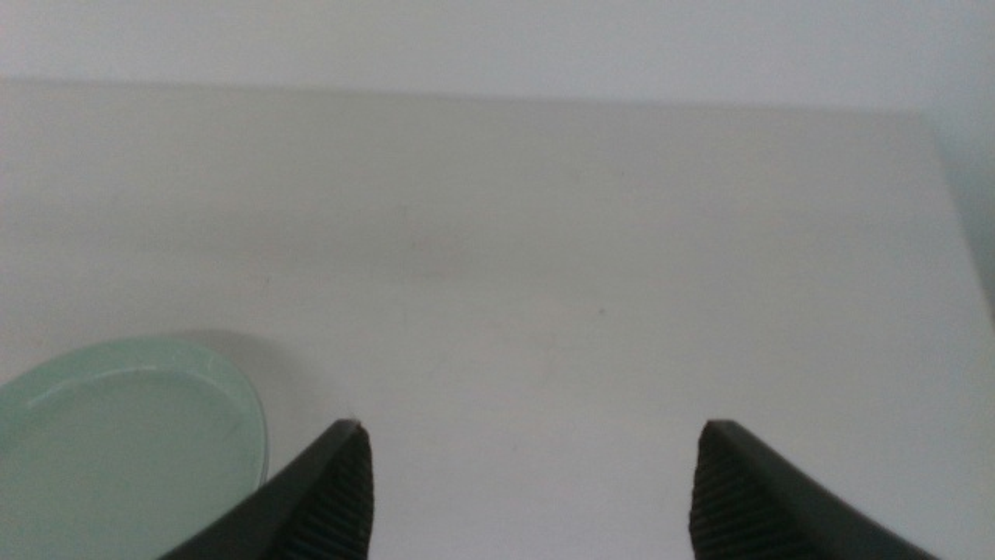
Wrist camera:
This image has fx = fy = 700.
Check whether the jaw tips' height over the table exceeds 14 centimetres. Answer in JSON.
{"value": true}

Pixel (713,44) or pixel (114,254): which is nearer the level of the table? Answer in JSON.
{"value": "pixel (114,254)"}

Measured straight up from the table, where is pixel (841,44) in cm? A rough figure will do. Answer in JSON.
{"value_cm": 5}

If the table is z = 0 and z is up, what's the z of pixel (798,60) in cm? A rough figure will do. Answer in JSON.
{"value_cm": 4}

